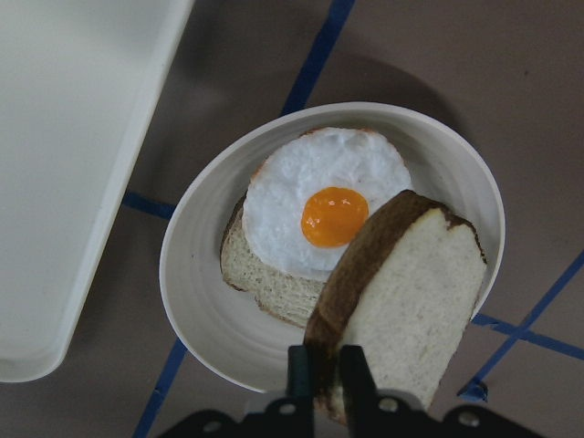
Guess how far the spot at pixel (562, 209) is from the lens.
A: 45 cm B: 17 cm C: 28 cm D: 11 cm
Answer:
C
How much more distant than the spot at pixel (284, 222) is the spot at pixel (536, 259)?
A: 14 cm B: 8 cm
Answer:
B
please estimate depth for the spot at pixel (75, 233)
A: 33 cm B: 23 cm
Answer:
B
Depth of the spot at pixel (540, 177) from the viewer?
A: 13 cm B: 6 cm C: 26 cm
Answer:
C
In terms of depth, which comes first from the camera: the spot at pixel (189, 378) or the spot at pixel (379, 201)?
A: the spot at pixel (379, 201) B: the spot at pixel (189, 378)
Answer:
A
